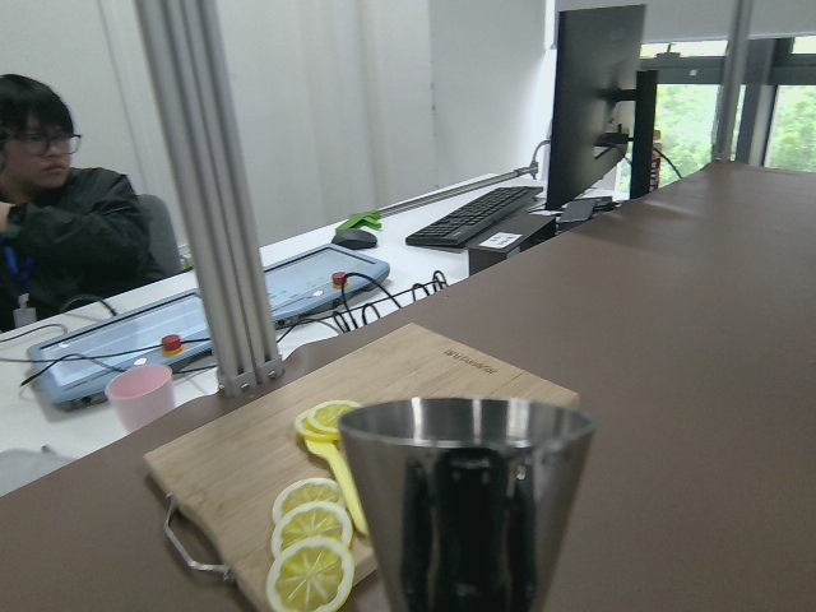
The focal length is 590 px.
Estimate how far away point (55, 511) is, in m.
0.499
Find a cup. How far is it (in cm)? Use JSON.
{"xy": [466, 481], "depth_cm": 13.1}
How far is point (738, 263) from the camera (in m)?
0.837
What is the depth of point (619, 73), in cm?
116.1
